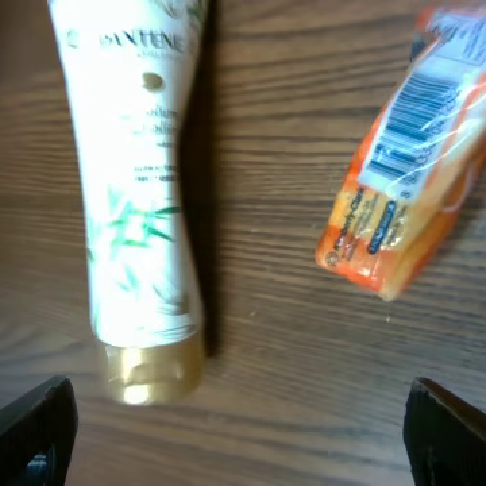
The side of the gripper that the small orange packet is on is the right.
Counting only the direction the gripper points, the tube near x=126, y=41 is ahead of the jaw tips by 10.4 centimeters.
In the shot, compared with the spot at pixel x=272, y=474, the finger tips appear higher.
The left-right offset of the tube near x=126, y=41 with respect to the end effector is 4.2 centimeters left.
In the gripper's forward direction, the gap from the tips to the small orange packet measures 2.8 centimeters.
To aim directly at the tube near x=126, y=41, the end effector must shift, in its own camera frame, up.
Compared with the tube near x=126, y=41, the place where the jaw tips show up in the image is lower.
